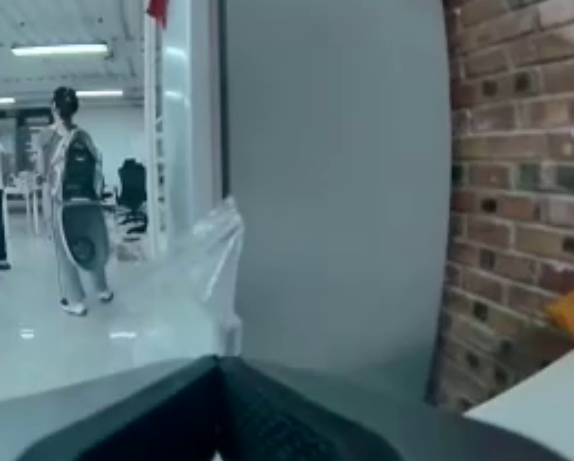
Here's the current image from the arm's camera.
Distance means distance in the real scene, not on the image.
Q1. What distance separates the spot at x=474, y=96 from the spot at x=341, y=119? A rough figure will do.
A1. 37 cm

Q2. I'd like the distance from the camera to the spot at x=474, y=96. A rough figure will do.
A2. 68 cm

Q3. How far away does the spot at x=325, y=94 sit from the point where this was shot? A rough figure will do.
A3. 53 cm

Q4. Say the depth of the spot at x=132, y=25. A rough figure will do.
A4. 331 cm

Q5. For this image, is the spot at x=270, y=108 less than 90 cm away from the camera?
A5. yes

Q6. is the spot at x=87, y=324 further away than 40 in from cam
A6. yes

